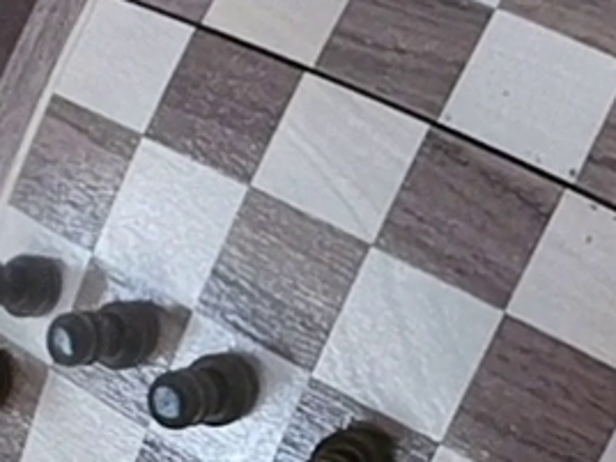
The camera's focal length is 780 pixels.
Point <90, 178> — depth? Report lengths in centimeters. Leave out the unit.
18.4
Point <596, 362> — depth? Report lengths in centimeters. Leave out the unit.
14.4
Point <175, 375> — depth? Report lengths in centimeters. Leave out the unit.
14.5
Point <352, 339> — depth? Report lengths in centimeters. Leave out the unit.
16.0
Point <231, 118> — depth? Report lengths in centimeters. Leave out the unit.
17.4
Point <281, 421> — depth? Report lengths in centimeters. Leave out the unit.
16.4
